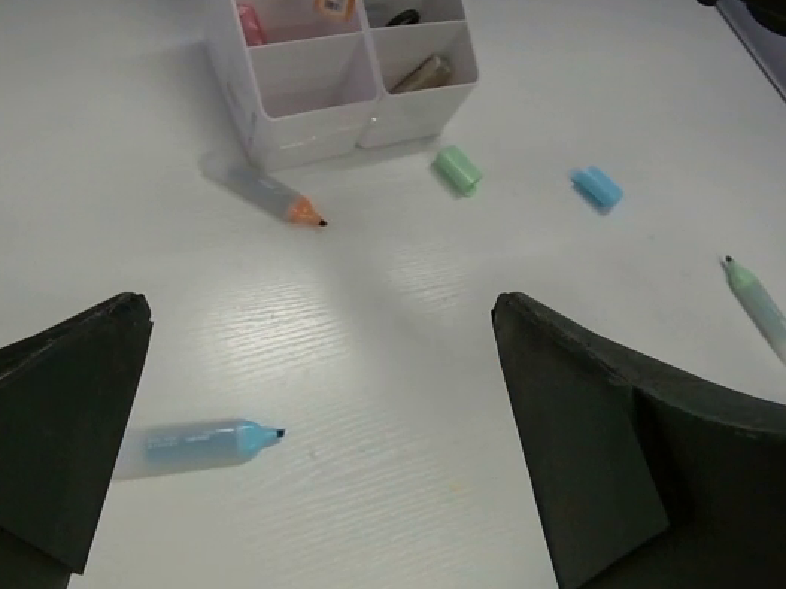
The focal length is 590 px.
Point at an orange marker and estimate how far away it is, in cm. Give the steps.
Location: (270, 194)
Opposite edges: (205, 157), (325, 226)
Span in pixels = sqrt((325 - 205)^2 + (226 - 157)^2) = 138 px
Physical span: about 10.9 cm
Distance from the camera = focal length * physical span / span in pixels = 590 * 10.9 / 138 = 46.6 cm
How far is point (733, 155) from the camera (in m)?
0.620
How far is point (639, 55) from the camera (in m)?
0.656
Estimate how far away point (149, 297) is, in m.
0.396
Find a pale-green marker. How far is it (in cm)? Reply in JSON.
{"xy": [761, 309], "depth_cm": 52.2}
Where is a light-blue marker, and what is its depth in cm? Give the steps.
Location: (205, 446)
Opposite edges: (196, 424), (200, 469)
Span in pixels = sqrt((200 - 196)^2 + (469 - 424)^2) = 45 px
Physical span: about 2.7 cm
Distance from the camera = focal length * physical span / span in pixels = 590 * 2.7 / 45 = 35.4 cm
